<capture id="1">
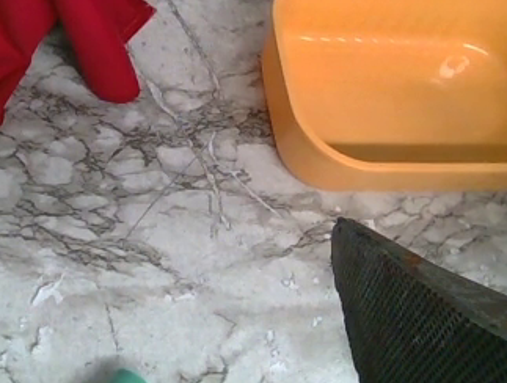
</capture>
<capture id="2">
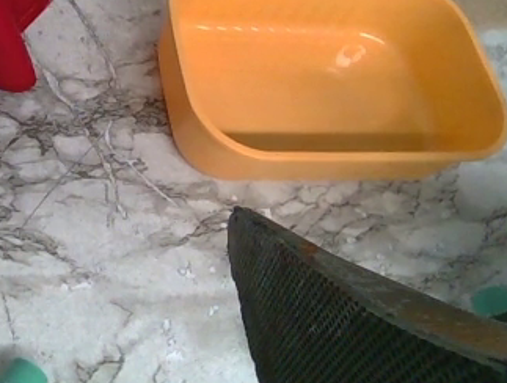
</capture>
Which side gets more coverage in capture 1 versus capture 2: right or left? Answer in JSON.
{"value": "left"}
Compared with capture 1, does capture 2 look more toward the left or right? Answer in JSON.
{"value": "right"}
